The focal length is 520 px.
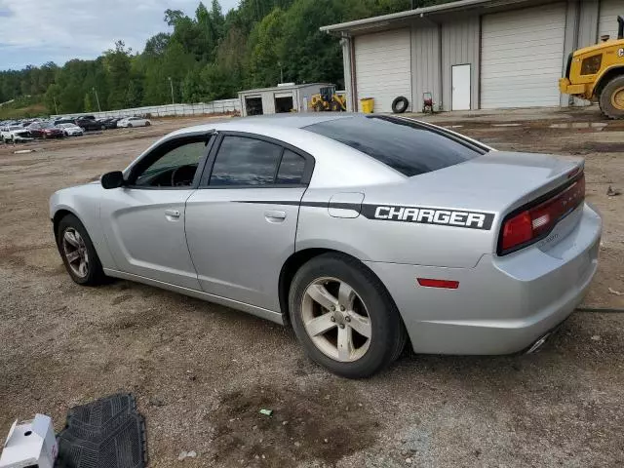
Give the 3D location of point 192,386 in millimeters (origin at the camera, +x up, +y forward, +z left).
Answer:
(-895, 3043, 701)

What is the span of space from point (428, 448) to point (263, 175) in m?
1.80

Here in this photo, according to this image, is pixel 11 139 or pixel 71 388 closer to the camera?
pixel 71 388

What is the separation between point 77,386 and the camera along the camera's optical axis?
3133mm

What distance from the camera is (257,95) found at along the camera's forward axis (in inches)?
1847

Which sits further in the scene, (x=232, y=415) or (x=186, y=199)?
(x=186, y=199)

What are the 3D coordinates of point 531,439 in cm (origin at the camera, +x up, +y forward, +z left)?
(-93, 235, -100)

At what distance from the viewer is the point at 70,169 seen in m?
16.1

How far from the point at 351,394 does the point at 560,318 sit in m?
1.13

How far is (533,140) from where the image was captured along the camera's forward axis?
12531 mm

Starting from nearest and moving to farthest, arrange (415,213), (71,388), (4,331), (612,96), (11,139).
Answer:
(415,213) < (71,388) < (4,331) < (612,96) < (11,139)

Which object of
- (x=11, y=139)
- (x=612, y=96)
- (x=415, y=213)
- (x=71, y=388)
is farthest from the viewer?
(x=11, y=139)

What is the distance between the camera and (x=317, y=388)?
2.91 meters

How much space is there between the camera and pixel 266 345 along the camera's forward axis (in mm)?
3467

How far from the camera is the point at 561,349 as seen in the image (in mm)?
3082

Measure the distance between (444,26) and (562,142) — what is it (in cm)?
1625

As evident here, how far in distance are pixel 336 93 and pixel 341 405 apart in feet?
140

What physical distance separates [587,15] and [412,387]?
24.4 metres

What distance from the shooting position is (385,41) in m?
27.6

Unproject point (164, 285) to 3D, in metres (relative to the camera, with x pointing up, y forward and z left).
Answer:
(-0.39, 3.96, 1.13)

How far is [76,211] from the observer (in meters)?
4.50

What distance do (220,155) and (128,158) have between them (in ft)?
51.8

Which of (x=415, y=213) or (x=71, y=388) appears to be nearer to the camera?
(x=415, y=213)
